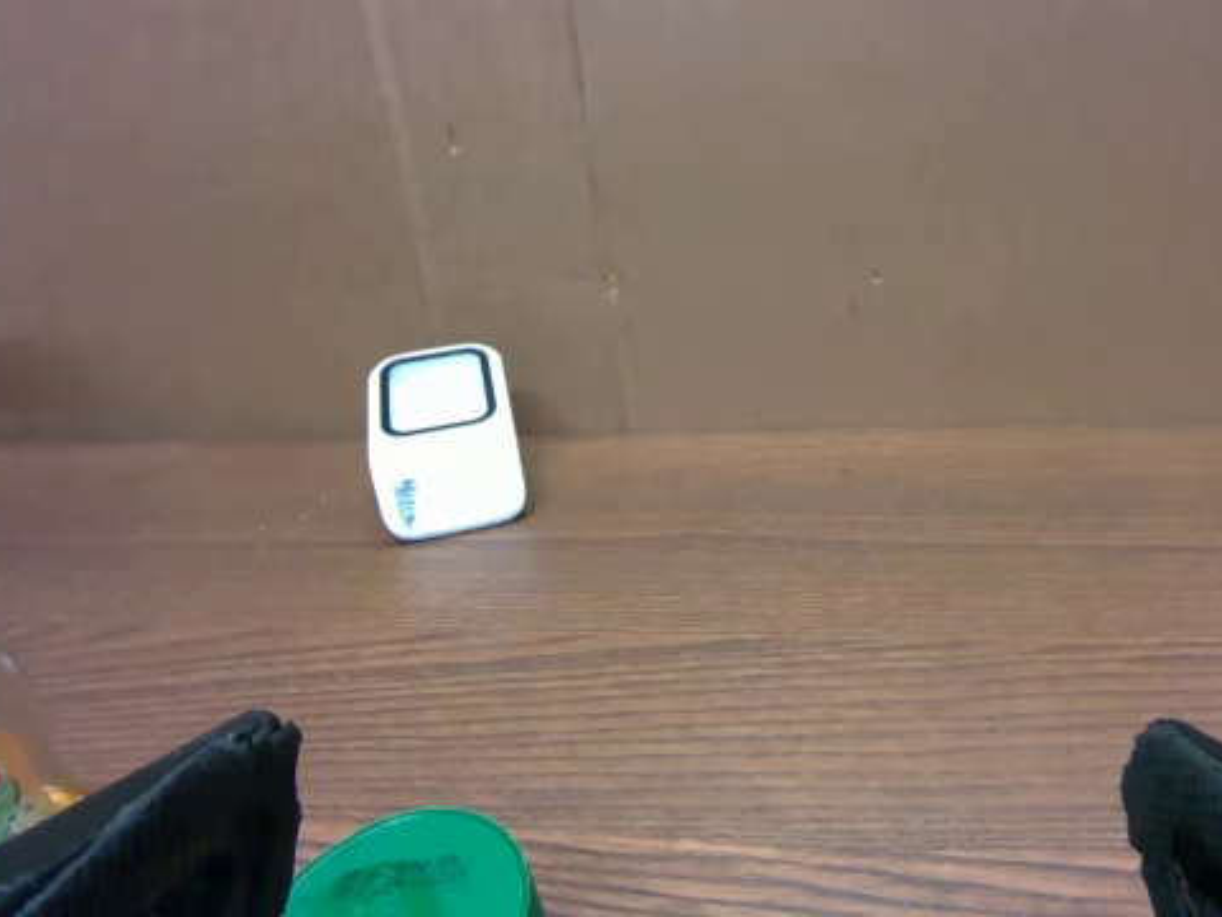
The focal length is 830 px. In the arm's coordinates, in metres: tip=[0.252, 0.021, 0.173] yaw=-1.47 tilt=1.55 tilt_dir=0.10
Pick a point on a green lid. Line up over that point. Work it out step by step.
Green lid: pixel (411, 867)
Where the gripper would land: below the image
Error right in the image: about -0.089 m
Error up in the image: about 0.070 m
Image right, in the arm's axes = (cos(yaw), sin(yaw)) = (cos(-1.47), sin(-1.47)) = (0.101, -0.995)
Image up, in the arm's axes = (-sin(yaw), cos(yaw)) = (0.995, 0.101)
Move = error right * image right + error up * image up = -0.089 * (0.101, -0.995) + 0.070 * (0.995, 0.101) = (0.061, 0.096) m
New position = tip + move = (0.252, 0.021) + (0.061, 0.096) = (0.313, 0.117) m
Length of the move = sqrt(0.061^2 + 0.096^2) = 0.114 m
Lined up before moving (within 0.02 m)? 0.114 >= 0.02, so no
